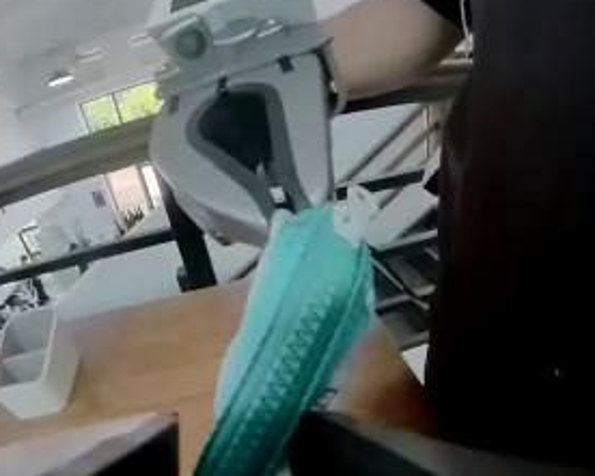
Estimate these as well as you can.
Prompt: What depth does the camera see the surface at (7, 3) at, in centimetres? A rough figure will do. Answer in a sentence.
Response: From where the picture was taken, the surface at (7, 3) is about 259 centimetres away.

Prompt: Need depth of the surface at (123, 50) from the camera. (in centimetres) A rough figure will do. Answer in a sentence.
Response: Along the camera's viewing axis, the surface at (123, 50) is 439 centimetres out.

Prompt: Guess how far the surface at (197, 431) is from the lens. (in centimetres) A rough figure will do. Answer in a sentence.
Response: Looking through the camera, the surface at (197, 431) is about 29 centimetres away.

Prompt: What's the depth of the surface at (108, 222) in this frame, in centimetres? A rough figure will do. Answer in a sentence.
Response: The range from the camera to the surface at (108, 222) is 484 centimetres.

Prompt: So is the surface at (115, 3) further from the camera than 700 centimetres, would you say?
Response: no

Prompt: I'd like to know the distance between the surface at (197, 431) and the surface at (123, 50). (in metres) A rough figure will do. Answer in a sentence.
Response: The surface at (123, 50) lies at a distance from the surface at (197, 431) of about 5.89 metres.

